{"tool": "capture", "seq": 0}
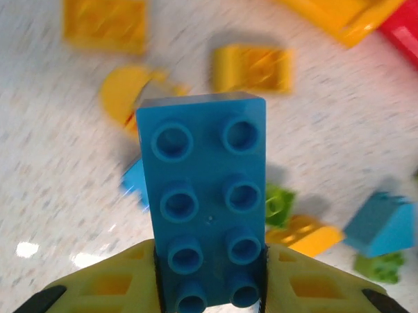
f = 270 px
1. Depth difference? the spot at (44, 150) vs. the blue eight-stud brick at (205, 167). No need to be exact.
108 millimetres
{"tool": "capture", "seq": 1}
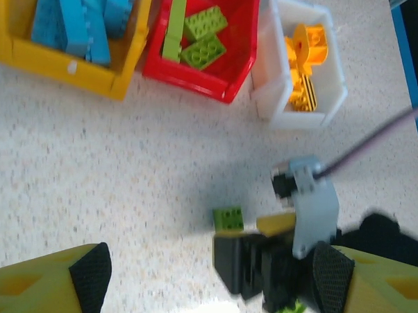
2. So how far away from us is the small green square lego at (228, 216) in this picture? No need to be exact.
334 millimetres
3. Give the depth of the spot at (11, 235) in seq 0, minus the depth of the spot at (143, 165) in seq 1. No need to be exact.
-144 millimetres
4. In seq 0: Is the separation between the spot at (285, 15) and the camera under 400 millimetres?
yes
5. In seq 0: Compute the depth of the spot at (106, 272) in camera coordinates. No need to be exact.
68 millimetres
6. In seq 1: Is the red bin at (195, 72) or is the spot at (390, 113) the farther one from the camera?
the spot at (390, 113)
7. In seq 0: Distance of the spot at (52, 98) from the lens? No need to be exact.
175 millimetres
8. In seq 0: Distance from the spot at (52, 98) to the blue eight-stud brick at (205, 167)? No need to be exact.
153 millimetres
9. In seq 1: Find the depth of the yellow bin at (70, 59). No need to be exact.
262 millimetres
